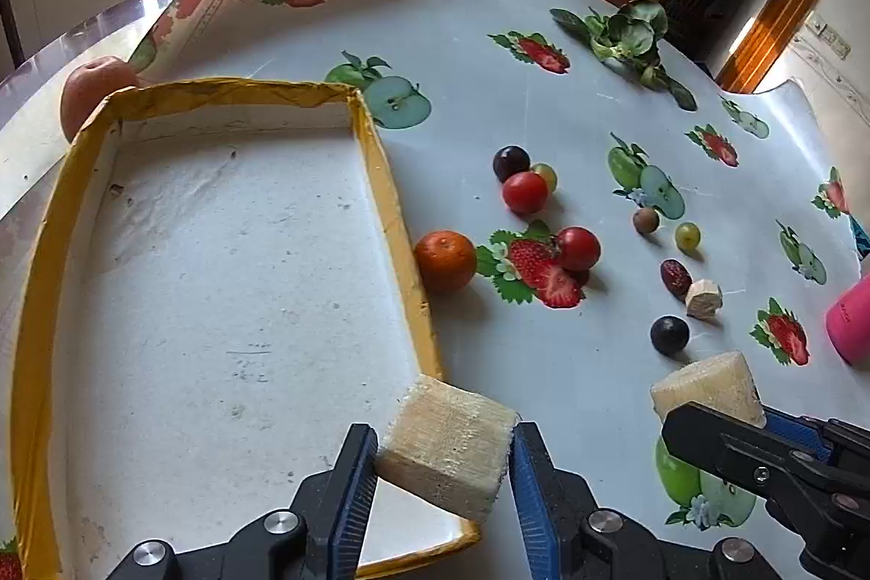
Sweeping your gaze from the left side of the picture, which of the apple at (x=90, y=87) or the date at (x=676, y=276) would you notice earlier? The apple.
Which way would a fan aimed from the apple at (x=90, y=87) at the date at (x=676, y=276) push the air, right or left as seen by the camera? Right.
Suppose the apple at (x=90, y=87) and the pale sugarcane chunk at (x=446, y=454) were shifted, keeping their distances from the camera, so it looked straight through both. Which would be in front, the pale sugarcane chunk at (x=446, y=454) or the apple at (x=90, y=87)? The pale sugarcane chunk.
Suppose the date at (x=676, y=276) and the pale sugarcane chunk at (x=446, y=454) were shifted, keeping their distances from the camera, so it looked straight through both. Which would be in front, the pale sugarcane chunk at (x=446, y=454) or the date at (x=676, y=276)? The pale sugarcane chunk.
Which is safer from a crop that removes the top part of the photo, the pale sugarcane chunk at (x=446, y=454) or the apple at (x=90, y=87)? The pale sugarcane chunk.
